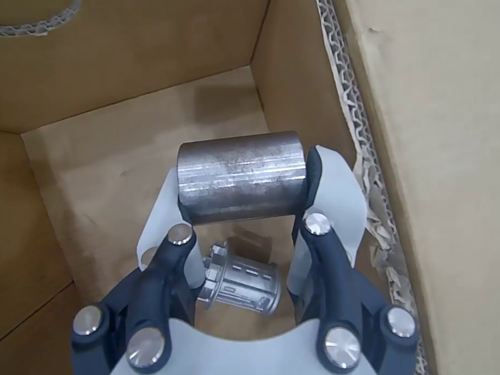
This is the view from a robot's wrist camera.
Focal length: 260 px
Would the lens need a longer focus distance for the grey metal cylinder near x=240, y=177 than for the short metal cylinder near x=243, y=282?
no
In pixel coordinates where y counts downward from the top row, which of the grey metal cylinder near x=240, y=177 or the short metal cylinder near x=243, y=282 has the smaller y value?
the grey metal cylinder
